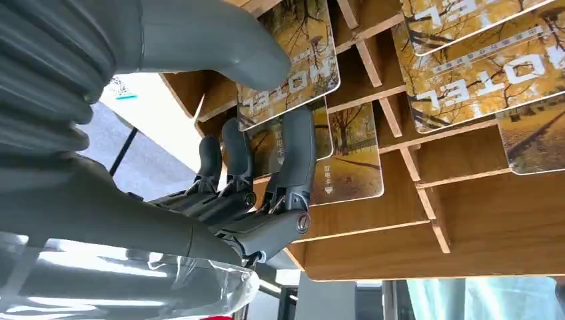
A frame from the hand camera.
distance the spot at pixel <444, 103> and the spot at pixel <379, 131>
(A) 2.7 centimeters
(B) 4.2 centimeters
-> B
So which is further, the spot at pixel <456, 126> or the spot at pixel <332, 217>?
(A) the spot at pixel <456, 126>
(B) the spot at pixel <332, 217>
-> B
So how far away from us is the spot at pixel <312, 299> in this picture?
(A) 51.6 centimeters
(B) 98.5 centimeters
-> B
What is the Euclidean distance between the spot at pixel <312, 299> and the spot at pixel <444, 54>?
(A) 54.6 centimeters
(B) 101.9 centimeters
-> B
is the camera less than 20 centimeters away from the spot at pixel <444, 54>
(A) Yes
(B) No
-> A
